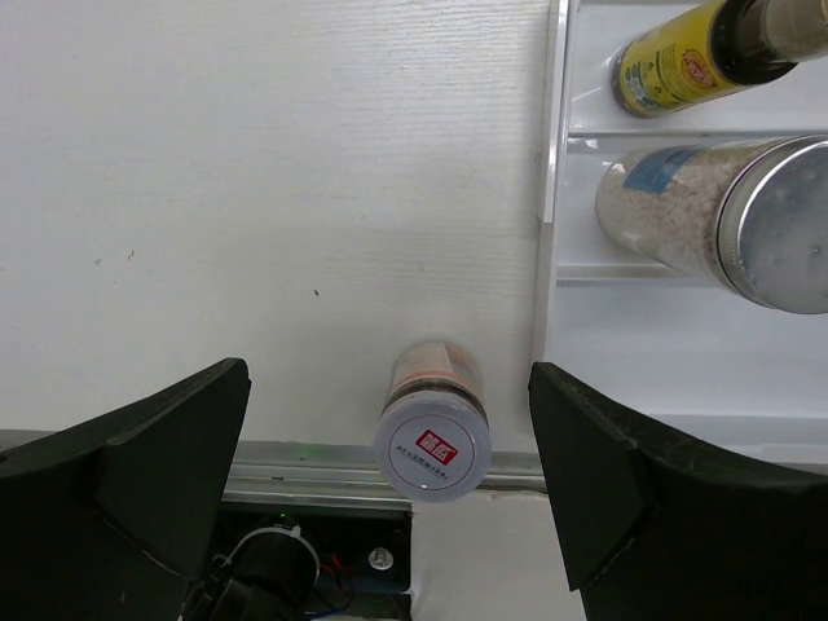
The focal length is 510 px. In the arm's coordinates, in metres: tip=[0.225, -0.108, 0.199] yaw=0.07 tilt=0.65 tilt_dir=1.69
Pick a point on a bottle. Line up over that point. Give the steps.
Bottle: at (722, 48)
Where the gripper would land: (409, 273)
Gap right in the image ≈ 0.118 m
Gap up in the image ≈ 0.103 m
Image right, in the arm's axes = (cos(yaw), sin(yaw)) = (cos(0.07), sin(0.07)) = (0.998, 0.070)
Image up, in the arm's axes = (-sin(yaw), cos(yaw)) = (-0.070, 0.998)
Move = gap right · image right + gap up · image up = 0.118 · (0.998, 0.070) + 0.103 · (-0.070, 0.998) = (0.111, 0.111) m
Goal = tip + move = (0.225, -0.108) + (0.111, 0.111) = (0.336, 0.003) m
Length of the move = √(0.111² + 0.111²) = 0.157 m
Lined up to begin with (within 0.02 m)? 0.157 ≥ 0.02, so no
